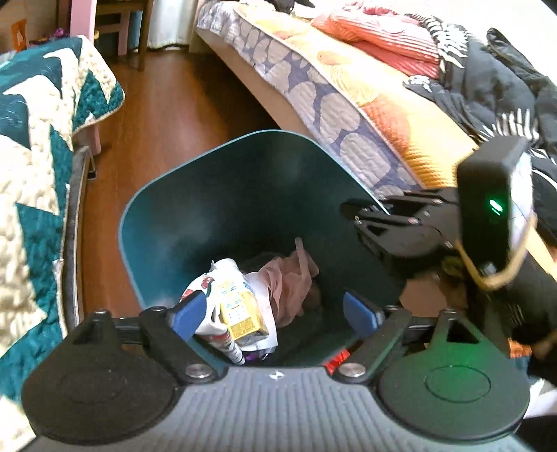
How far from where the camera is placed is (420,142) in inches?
11.94

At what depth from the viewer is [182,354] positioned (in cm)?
6.5

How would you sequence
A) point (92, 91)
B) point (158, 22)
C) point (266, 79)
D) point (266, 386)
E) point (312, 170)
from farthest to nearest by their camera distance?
point (158, 22) → point (266, 79) → point (92, 91) → point (312, 170) → point (266, 386)

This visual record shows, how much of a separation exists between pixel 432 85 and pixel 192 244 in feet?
2.060

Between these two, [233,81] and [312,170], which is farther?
[233,81]

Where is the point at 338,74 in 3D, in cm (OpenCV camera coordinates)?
(11.5, -28.9, 40.6)

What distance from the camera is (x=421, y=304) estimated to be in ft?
1.174

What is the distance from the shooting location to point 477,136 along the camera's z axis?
387 millimetres

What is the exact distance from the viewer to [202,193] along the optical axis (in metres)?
0.283

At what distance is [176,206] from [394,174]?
293 mm

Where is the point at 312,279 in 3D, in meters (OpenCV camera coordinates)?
(0.051, 0.066, 0.354)

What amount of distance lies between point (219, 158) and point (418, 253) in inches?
8.29

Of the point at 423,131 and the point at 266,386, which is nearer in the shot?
the point at 266,386

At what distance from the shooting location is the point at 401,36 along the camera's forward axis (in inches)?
19.16

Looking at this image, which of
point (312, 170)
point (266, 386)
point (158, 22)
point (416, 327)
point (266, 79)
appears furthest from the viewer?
point (158, 22)

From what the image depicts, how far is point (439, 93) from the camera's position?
1.505 feet

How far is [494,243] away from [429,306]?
300 millimetres

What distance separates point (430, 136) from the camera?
303 mm

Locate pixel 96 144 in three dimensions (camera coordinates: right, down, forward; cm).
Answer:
(-50.6, -24.6, 57.5)

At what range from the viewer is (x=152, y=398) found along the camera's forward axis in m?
0.044

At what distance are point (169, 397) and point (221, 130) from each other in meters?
0.894

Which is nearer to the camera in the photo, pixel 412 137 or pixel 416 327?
pixel 416 327

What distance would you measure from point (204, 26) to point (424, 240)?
141.3 centimetres
